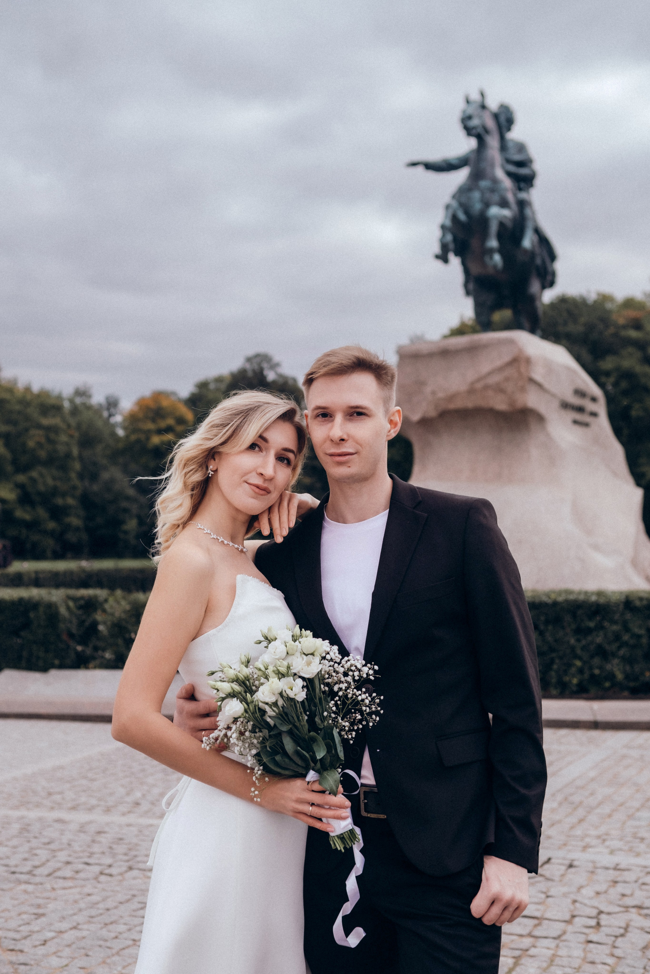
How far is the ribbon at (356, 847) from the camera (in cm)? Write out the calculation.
Edges: (345, 770), (354, 946)
Real span: about 29.4 cm
Span in pixels = sqrt((354 - 345)^2 + (946 - 770)^2) = 176 px
Focal length: about 1350 px
Distance from the camera = focal length * real span / span in pixels = 1350 * 29.4 / 176 = 225.5 cm
